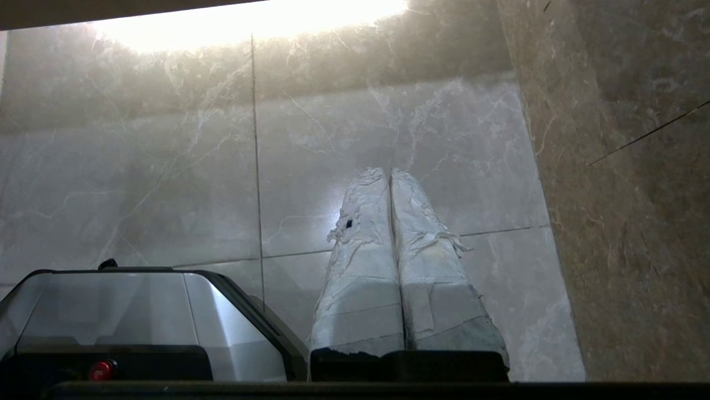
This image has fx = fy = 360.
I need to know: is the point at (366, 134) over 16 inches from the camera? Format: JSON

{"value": true}

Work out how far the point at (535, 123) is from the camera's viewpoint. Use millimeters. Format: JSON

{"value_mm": 709}

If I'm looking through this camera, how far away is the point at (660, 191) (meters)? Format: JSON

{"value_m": 0.444}

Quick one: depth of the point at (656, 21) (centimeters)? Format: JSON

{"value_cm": 41.7}

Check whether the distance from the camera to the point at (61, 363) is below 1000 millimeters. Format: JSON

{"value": true}

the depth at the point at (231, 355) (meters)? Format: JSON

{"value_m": 0.433}

